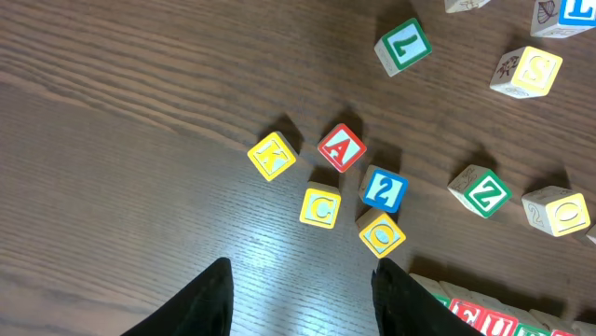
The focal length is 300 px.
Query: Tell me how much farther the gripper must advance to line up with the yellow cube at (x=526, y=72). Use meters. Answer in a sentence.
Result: The axial distance from the jaws to the yellow cube at (x=526, y=72) is 0.168 m.
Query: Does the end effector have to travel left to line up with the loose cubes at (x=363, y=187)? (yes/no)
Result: No.
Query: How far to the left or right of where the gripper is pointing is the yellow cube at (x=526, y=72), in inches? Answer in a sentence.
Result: Lining my fingers up with the yellow cube at (x=526, y=72) takes a sideways move of 6.8 in right.
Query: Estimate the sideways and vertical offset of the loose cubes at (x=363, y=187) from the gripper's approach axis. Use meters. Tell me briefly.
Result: Shift 0.055 m right and 0.057 m down.
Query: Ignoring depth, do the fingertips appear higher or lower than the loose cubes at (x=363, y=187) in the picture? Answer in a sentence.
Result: The fingertips are lower in the picture.
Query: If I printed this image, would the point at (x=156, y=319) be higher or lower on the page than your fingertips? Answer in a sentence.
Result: The point at (x=156, y=319) is lower in the image.
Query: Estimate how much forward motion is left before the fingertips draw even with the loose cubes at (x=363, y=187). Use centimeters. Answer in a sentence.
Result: Measured along the approach axis, the fingertips are short of the loose cubes at (x=363, y=187) by 15.6 cm.
